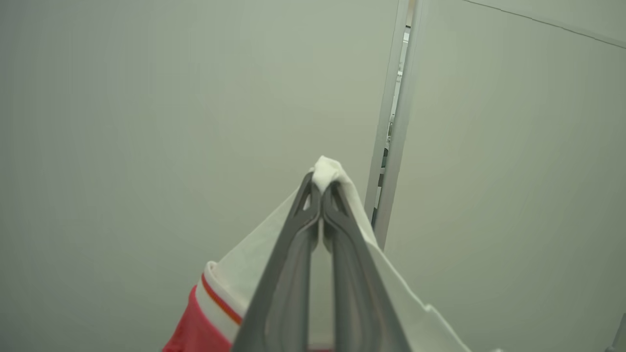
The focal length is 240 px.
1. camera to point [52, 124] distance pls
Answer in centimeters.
Approximately 41.5 centimeters.
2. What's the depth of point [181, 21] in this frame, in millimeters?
Depth: 412 millimeters.
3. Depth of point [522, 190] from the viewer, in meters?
The camera is 0.497 meters from point [522, 190].
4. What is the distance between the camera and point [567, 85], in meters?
0.468 meters from the camera.
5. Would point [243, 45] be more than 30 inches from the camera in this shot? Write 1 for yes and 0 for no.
0
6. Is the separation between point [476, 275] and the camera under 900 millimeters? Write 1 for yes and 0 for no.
1
